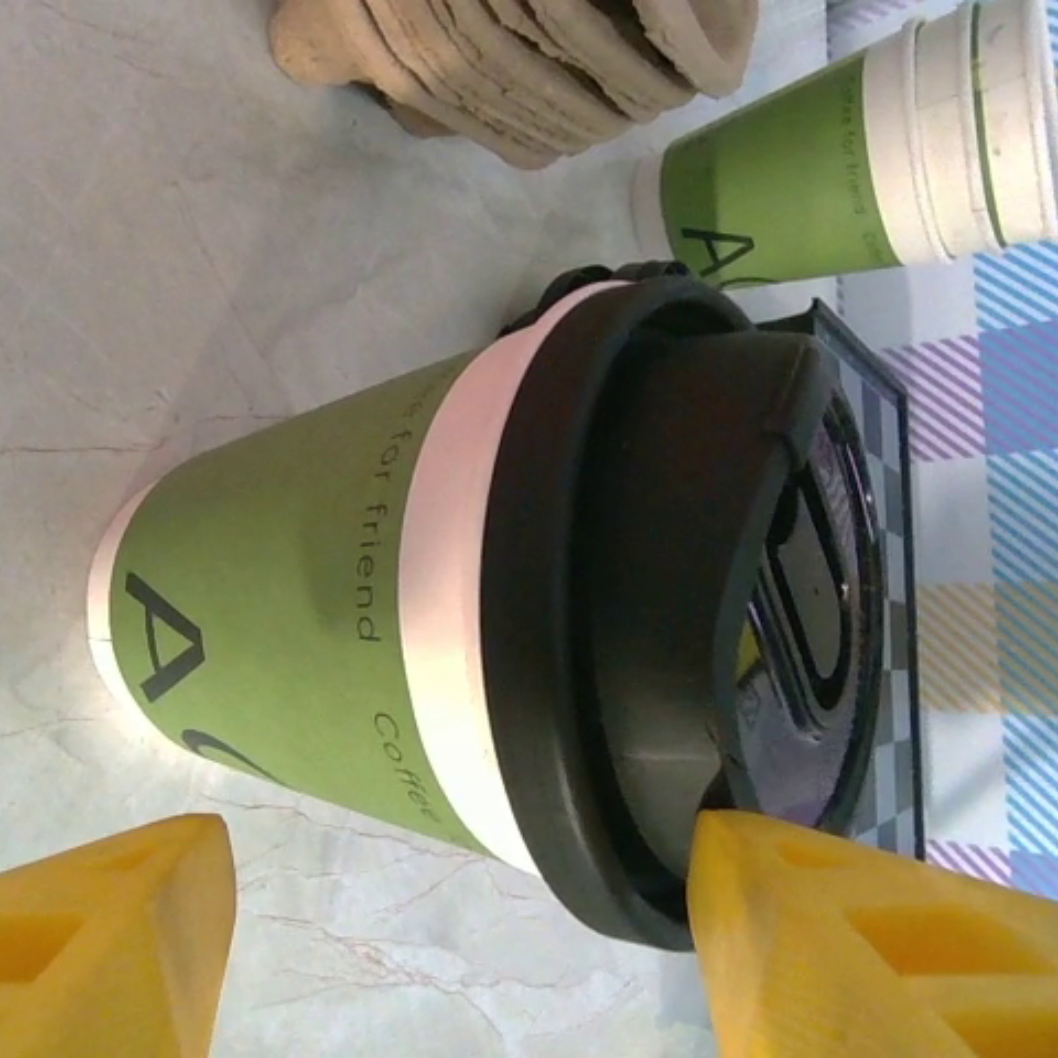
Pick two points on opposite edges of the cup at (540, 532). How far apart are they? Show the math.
True span ≈ 7.5 cm
Endpoints: (410, 827), (652, 279)
Apparent span = √((652 - 410)² + (827 - 279)²) = 599 px
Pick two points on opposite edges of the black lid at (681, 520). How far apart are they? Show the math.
True span ≈ 7.8 cm
Endpoints: (681, 278), (681, 948)
Apparent span = 948 - 278 = 670 px
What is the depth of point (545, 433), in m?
0.09
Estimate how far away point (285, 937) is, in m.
0.20
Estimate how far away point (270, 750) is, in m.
0.13
